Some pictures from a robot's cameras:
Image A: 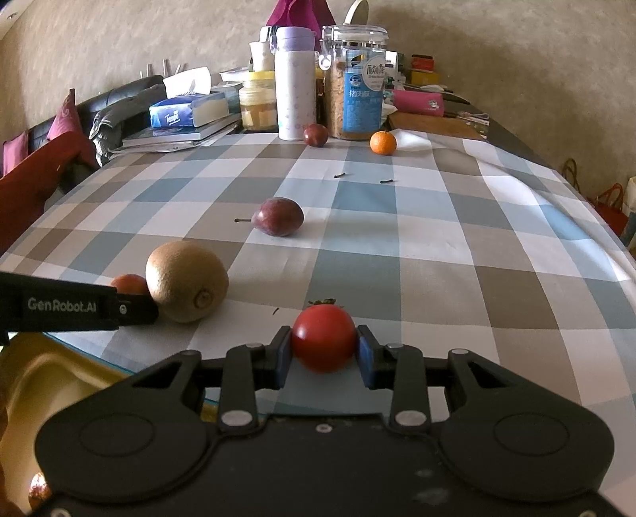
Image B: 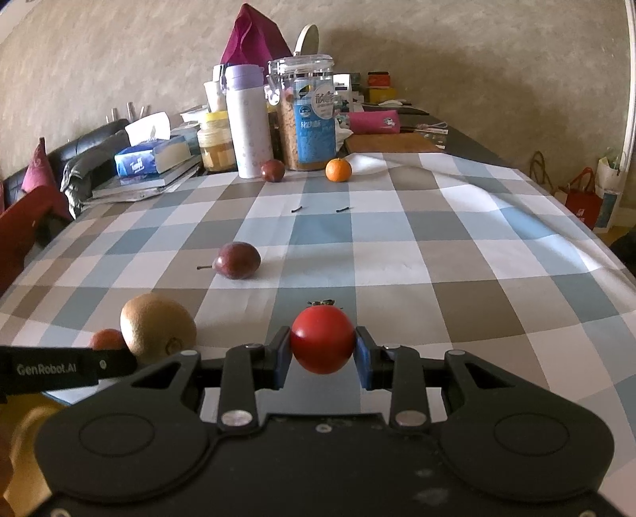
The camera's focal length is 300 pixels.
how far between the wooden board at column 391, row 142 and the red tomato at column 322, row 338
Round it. 52 cm.
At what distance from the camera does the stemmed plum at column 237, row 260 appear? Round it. 24 cm.
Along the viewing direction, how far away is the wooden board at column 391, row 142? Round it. 55 cm.
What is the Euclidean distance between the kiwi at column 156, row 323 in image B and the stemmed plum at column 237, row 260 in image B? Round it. 9 cm.
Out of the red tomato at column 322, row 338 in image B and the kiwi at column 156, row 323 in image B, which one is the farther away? The kiwi.
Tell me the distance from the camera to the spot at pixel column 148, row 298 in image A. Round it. 17 cm.
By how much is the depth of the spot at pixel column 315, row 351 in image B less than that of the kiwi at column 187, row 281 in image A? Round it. 4 cm.
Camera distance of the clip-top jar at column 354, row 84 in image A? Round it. 39 cm.
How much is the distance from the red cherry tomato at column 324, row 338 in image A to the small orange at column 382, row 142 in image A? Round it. 35 cm.
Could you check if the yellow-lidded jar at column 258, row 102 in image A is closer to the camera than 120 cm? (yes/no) Yes.
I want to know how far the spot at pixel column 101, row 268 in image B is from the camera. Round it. 29 cm.
